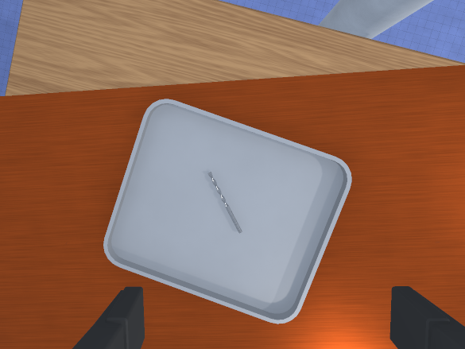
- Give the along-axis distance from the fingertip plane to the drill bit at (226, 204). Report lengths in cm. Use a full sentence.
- Along the tool axis, the drill bit at (226, 204) sits beyond the tool tip by 16.3 centimeters.
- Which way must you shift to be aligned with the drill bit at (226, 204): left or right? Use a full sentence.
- The drill bit at (226, 204) lies to the gripper's left.
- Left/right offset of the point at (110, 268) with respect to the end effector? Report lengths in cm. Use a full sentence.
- Taken left-right from the claw, the point at (110, 268) is located 11.9 centimeters left.
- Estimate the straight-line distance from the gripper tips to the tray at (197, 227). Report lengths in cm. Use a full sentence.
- The distance separating the tray at (197, 227) from the fingertips is 17.2 centimeters.
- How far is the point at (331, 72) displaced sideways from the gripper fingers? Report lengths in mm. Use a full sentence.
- The off-center distance of the point at (331, 72) from the gripper centerline is 75 millimeters right.
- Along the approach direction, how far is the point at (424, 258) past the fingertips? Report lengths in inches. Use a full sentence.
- The point at (424, 258) lies ahead of the gripper tips, along the gripper axis, by 6.5 inches.
